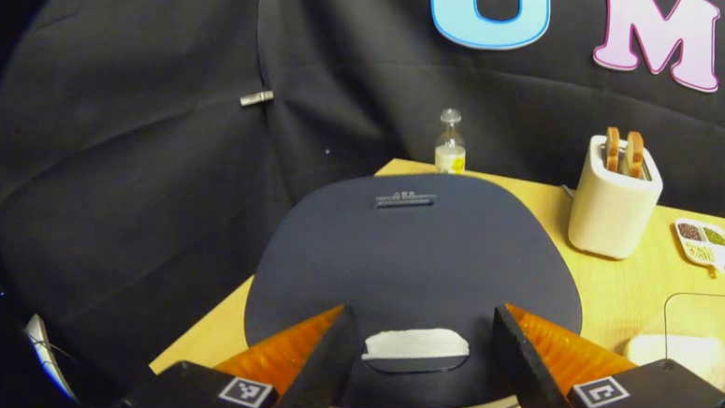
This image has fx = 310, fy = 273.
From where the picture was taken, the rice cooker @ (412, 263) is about 189 millimeters away.
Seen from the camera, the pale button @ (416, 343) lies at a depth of 139 millimeters.
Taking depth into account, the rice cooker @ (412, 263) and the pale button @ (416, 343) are 64 millimeters apart.
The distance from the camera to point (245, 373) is 87 millimeters.
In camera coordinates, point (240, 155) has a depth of 802 millimeters.
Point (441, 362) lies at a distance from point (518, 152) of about 613 millimeters.
